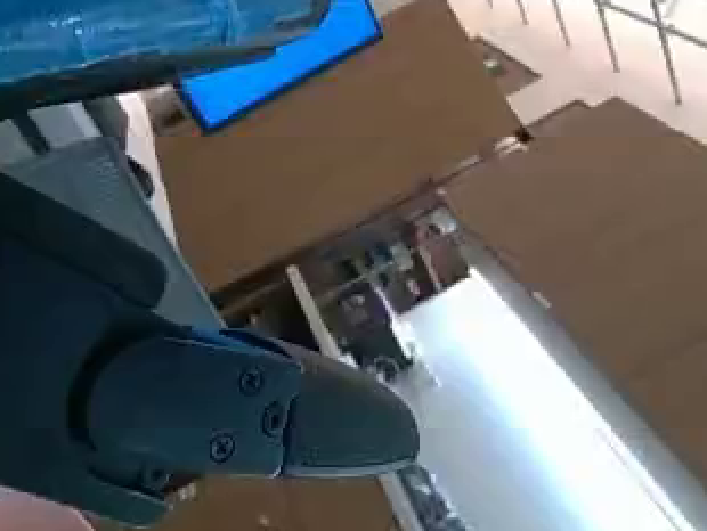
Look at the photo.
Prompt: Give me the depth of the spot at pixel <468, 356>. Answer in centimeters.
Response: About 343.2 centimeters.

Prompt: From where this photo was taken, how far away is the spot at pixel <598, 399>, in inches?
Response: It's about 107.9 inches away.

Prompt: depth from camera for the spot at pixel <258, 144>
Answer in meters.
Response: Estimated at 4.244 meters.

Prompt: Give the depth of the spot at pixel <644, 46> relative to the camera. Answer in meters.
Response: The camera is 4.383 meters from the spot at pixel <644, 46>.

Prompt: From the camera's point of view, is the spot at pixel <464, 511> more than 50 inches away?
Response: Yep

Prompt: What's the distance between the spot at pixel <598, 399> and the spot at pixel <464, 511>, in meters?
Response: Somewhere around 0.560 meters.

